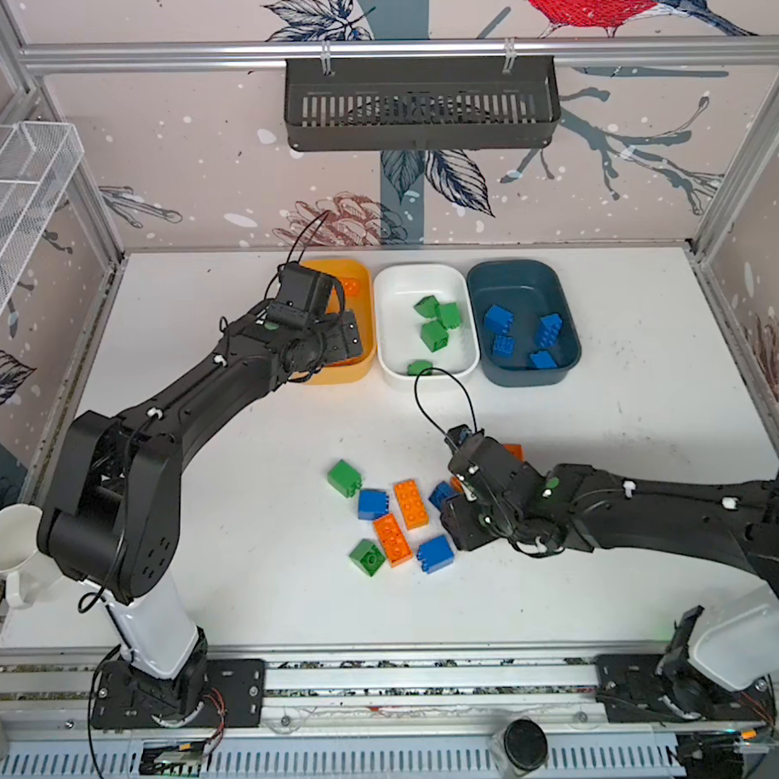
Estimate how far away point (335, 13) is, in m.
0.936
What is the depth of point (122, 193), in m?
1.177
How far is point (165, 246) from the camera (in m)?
1.265
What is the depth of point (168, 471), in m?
0.467
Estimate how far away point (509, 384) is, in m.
1.035
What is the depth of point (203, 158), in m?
1.123
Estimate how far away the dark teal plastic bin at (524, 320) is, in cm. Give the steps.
Physical size ≈ 17.0 cm
Edges: (475, 330), (573, 311)
Apparent size = √((573 − 475)² + (330 − 311)²) = 100 px
Focal length ≈ 620 px
Depth = focal length × physical size ÷ apparent size = 620 × 17.0 ÷ 100 = 105.4 cm
